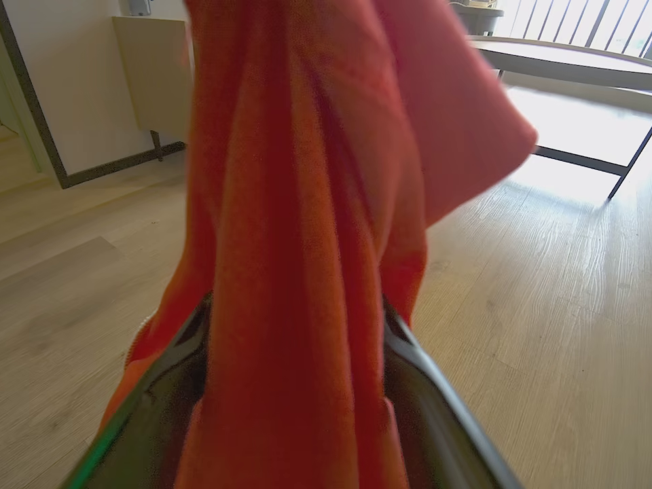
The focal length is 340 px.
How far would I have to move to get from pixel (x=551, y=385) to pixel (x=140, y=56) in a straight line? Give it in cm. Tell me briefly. Somewhere around 148.4 cm.
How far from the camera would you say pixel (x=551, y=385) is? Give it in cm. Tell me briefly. Maybe 69.1 cm.
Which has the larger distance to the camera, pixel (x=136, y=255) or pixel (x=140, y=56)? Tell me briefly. Pixel (x=140, y=56), it's more distant.
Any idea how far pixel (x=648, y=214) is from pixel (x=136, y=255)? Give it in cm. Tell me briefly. About 175.5 cm apart.
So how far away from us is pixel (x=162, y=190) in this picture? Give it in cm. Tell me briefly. Looks like 119.7 cm.
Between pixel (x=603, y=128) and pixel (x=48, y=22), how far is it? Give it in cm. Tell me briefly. I'd say 284.9 cm.
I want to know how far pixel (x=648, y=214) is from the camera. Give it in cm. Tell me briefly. Around 131.6 cm.
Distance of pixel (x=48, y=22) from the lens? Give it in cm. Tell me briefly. Maybe 94.9 cm.
